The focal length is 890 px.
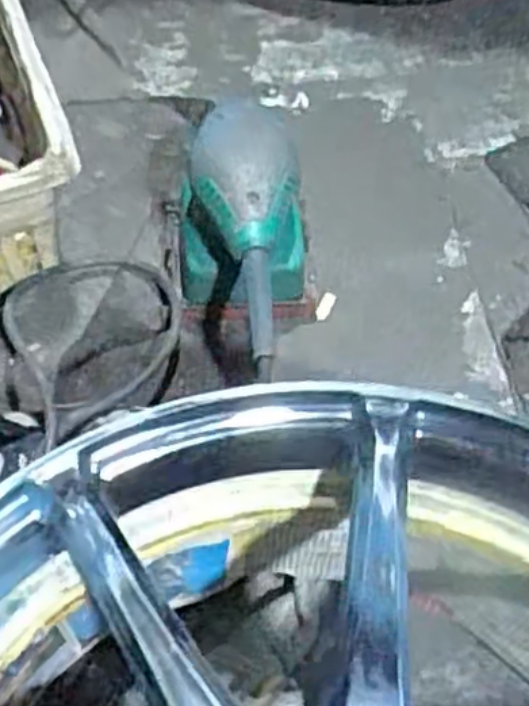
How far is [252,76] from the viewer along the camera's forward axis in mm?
798

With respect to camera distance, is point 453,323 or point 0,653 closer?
point 0,653

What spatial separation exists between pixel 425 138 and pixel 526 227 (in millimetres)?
120

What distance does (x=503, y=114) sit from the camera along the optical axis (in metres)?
0.764

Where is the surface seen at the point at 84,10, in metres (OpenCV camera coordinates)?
(-0.177, -0.338, 0.860)

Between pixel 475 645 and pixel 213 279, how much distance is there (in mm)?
291

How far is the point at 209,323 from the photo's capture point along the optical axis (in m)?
0.639

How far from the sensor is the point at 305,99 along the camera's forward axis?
782 mm

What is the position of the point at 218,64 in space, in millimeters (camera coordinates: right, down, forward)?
(-42, -265, 809)

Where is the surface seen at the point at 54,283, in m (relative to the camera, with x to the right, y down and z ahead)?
(-0.160, -0.053, 0.668)

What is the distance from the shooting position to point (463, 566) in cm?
45.1

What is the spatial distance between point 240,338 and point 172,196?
0.159 m

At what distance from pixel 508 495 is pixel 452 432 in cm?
3.7

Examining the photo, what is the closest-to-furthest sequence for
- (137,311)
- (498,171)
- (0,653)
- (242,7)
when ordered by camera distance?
(0,653) < (137,311) < (498,171) < (242,7)

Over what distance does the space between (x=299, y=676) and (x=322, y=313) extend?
26.9cm

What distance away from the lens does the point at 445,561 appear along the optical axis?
462 millimetres

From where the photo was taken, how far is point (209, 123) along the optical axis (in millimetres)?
605

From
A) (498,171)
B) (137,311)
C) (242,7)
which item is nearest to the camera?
(137,311)

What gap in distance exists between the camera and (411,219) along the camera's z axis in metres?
0.712

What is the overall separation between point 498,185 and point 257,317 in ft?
0.904

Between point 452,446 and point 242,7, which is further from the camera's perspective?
point 242,7

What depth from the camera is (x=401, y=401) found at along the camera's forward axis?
0.389 meters

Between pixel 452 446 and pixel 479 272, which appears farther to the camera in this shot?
pixel 479 272
